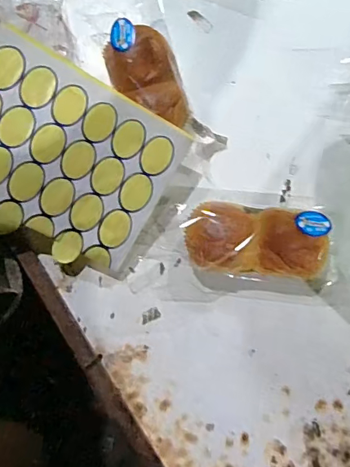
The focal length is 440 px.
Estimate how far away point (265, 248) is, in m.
0.435
